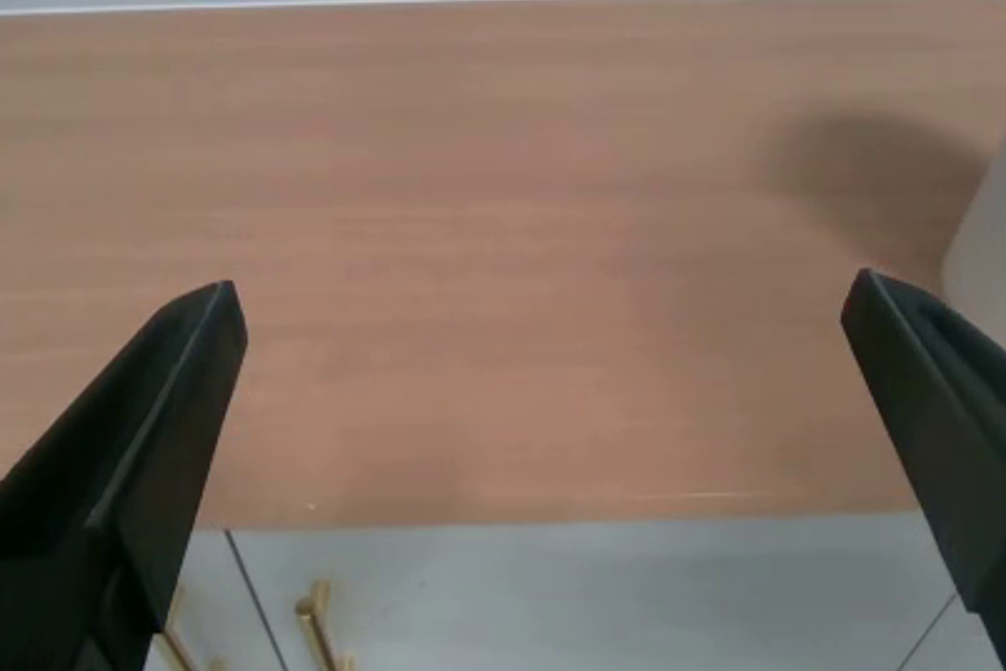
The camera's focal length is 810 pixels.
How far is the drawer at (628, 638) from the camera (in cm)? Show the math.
Real size ≈ 37.0 cm
Endpoints: (281, 648), (922, 631)
Size in pixels = sqrt((922 - 281)^2 + (648 - 631)^2) = 641 px
Distance from the camera = focal length * real size / size in pixels = 810 * 37.0 / 641 = 46.8 cm
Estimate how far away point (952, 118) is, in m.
0.598
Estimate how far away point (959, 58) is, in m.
0.676
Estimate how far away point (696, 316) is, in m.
0.439
